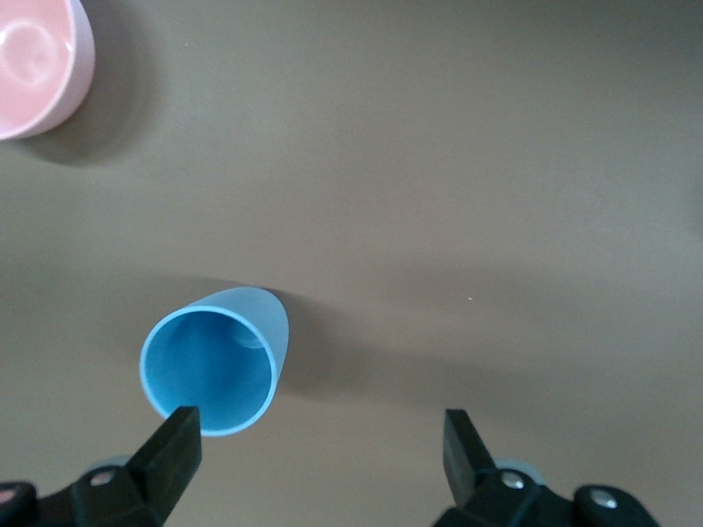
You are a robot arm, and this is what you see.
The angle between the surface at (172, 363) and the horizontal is 84°.
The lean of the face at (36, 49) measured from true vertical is 88°.
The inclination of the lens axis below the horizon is 80°.
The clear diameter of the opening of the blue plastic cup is 2.9 inches.
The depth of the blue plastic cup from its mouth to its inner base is 4.1 inches.
